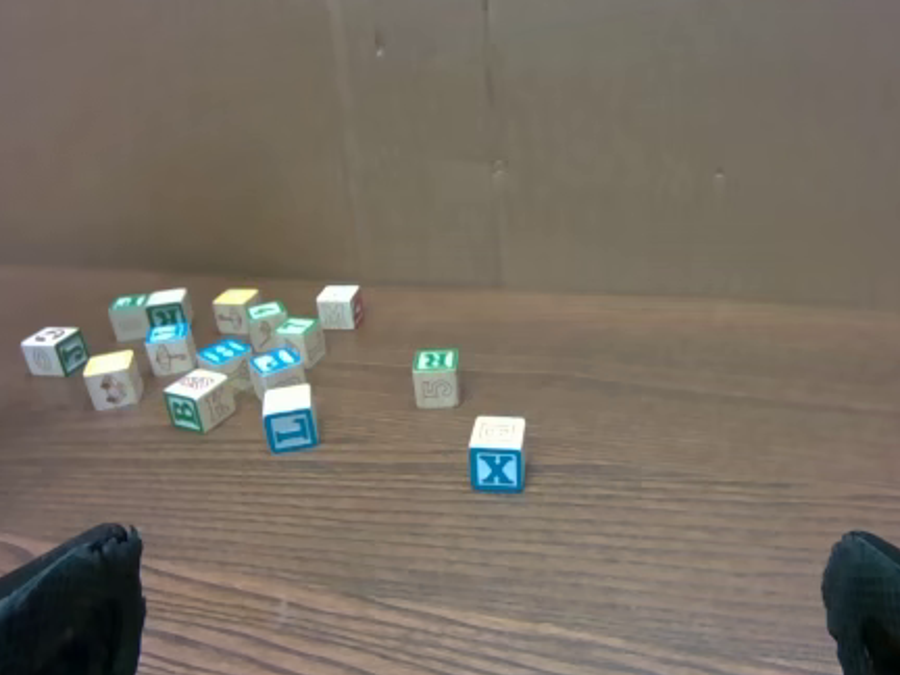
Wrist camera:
sensor-to-soccer-ball block at 496,451 distance ... 37.5 cm
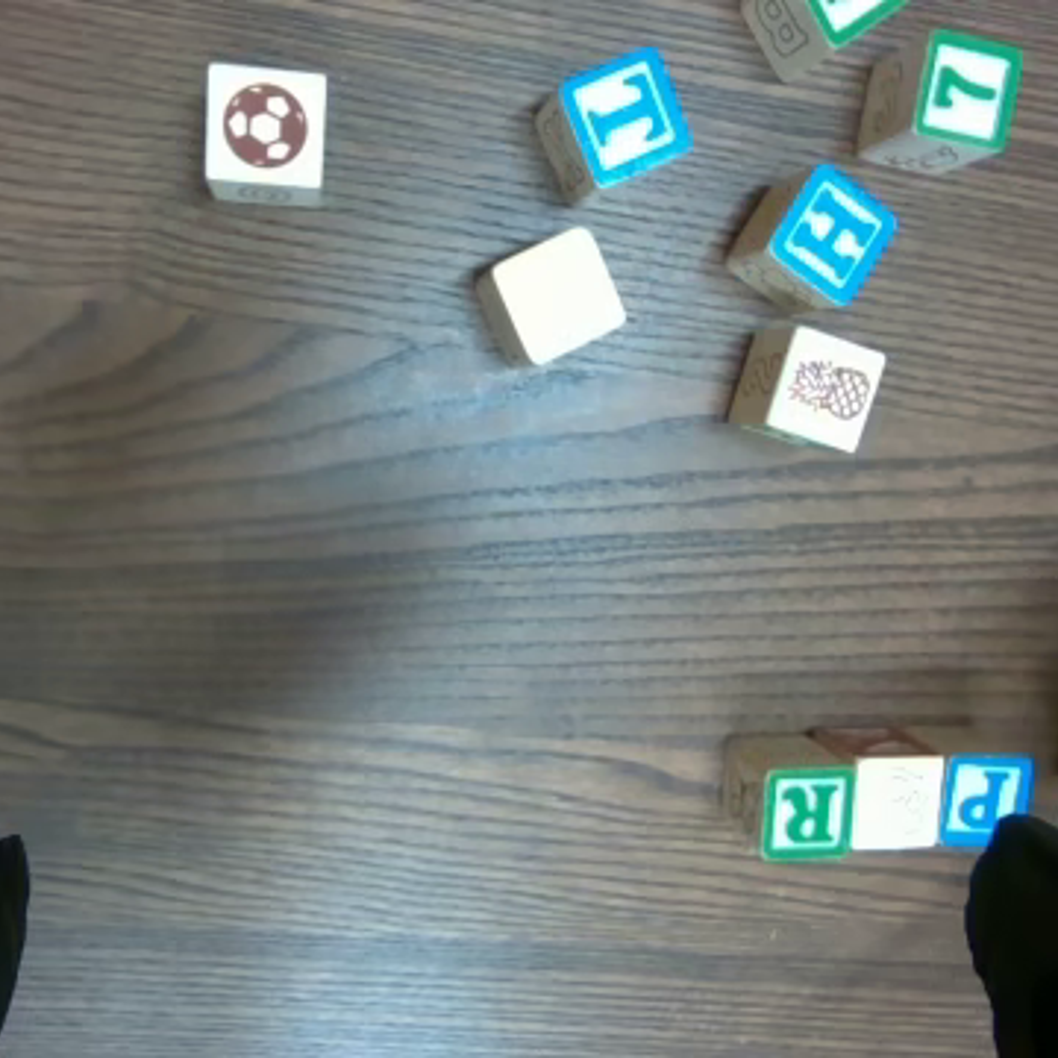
sensor-to-plain pale cube at 548,289 distance ... 26.4 cm
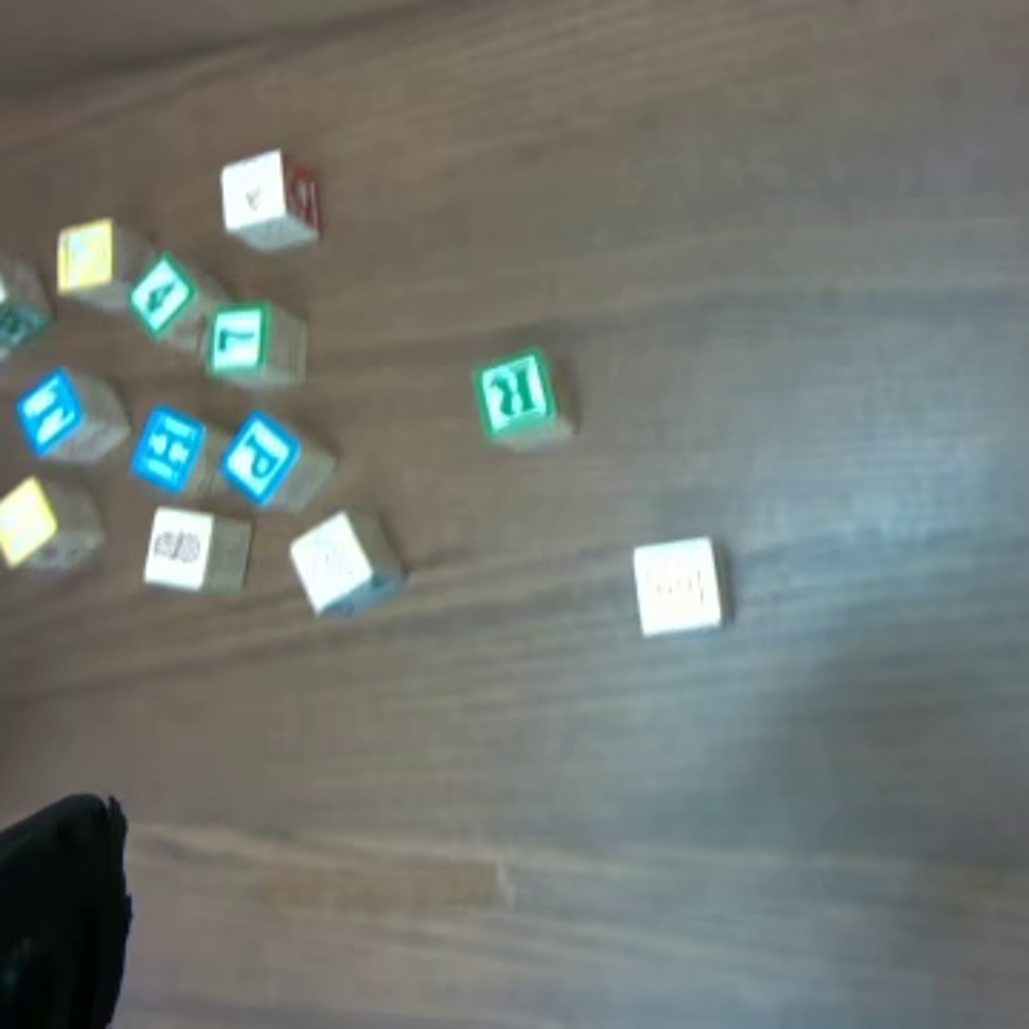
sensor-to-white cube at 675,567 distance ... 33.8 cm
